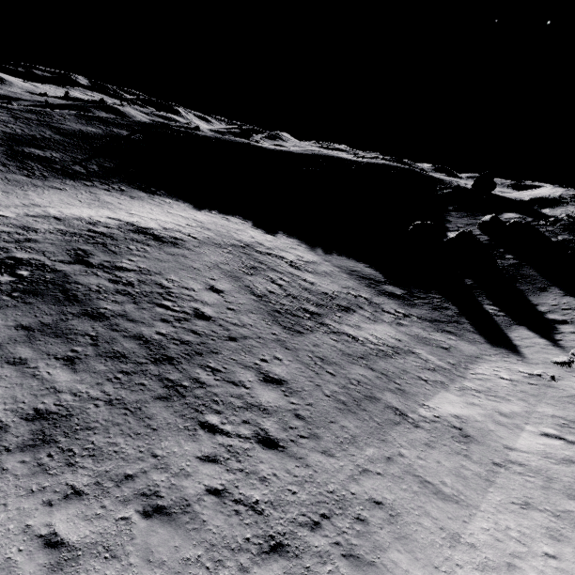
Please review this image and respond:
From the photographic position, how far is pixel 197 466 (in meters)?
9.75

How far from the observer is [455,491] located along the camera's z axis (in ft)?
36.3

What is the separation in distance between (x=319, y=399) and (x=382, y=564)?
5895 millimetres

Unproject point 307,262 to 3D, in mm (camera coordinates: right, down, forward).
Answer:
(1862, -2282, 27895)

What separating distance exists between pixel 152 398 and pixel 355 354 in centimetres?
1077

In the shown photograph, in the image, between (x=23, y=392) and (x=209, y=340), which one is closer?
(x=23, y=392)

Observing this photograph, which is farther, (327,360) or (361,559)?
(327,360)

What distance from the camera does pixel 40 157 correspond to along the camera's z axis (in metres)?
35.7

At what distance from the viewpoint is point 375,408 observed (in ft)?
46.2

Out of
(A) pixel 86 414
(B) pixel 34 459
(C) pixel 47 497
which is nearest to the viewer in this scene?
(C) pixel 47 497

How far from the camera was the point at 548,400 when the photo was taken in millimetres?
16265

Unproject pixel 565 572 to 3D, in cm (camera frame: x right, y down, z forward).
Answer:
(810, 834, 890)

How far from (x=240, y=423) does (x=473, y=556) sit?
8.34 m

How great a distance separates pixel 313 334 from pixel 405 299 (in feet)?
38.1

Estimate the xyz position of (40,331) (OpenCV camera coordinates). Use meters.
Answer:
(-10.87, 1.94, 13.08)

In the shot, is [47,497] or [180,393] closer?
[47,497]

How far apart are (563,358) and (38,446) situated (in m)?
26.7

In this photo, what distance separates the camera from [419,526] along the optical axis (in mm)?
9710

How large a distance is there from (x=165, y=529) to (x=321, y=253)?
26.3 meters

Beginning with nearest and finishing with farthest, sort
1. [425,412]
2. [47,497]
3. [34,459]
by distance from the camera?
[47,497]
[34,459]
[425,412]

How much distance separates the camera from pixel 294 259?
27594 millimetres

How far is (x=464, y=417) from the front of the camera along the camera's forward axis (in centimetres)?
1464

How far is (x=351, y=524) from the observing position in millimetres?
9300
